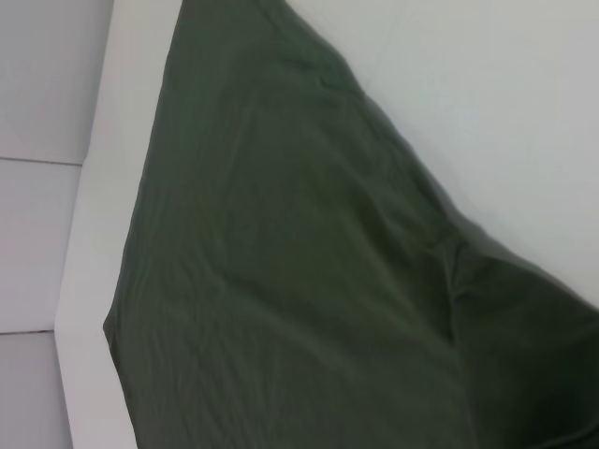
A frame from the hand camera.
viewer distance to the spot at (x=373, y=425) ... 30.2 cm.
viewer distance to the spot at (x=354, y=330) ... 31.7 cm.
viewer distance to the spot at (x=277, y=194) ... 39.4 cm.
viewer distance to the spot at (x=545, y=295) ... 21.5 cm.
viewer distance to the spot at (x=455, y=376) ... 25.0 cm.
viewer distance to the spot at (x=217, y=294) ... 47.8 cm.
